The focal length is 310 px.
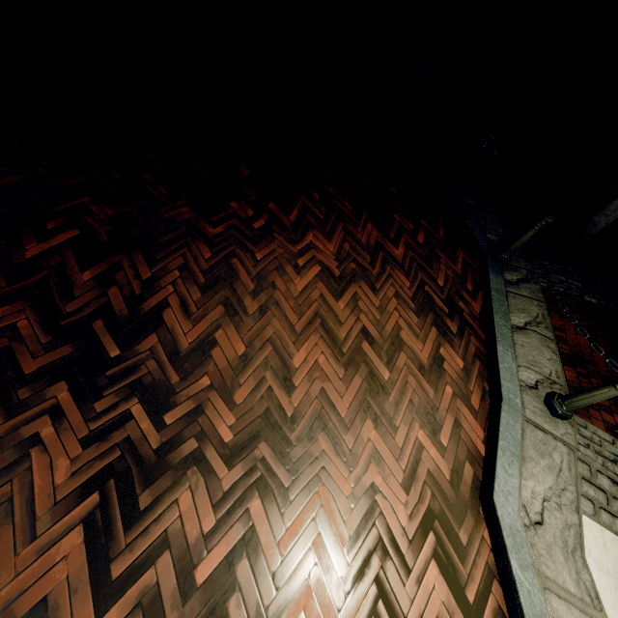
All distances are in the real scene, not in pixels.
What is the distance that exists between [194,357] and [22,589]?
1612mm

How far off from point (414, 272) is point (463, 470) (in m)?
2.41

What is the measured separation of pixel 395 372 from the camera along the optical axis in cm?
324

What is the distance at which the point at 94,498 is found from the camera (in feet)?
6.58

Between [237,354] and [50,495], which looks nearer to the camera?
[50,495]

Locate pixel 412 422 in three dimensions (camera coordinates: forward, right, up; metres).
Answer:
(2.99, 1.00, -1.10)

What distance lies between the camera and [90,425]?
7.26 ft

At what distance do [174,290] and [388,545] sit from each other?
2831 millimetres

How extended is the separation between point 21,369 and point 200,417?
133cm

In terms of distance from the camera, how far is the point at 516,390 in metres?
3.36

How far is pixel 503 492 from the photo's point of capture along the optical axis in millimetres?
2688

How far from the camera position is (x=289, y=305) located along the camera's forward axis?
3297 mm

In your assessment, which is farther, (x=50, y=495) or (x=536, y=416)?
(x=536, y=416)

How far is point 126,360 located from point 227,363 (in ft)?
2.61

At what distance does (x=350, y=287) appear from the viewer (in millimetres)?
3709

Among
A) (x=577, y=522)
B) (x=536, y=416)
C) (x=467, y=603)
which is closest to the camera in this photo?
(x=467, y=603)

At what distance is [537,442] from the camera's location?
3.10 m

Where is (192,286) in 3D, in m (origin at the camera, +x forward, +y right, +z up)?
(3.07, -1.16, 0.23)

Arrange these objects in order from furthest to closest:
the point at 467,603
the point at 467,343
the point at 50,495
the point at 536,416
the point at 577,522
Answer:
the point at 467,343 > the point at 536,416 > the point at 577,522 > the point at 467,603 > the point at 50,495

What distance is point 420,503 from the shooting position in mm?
2604

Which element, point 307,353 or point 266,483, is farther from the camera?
point 307,353

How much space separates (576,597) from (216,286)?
157 inches

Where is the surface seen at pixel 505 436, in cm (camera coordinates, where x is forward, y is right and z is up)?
(301, 191, -124)
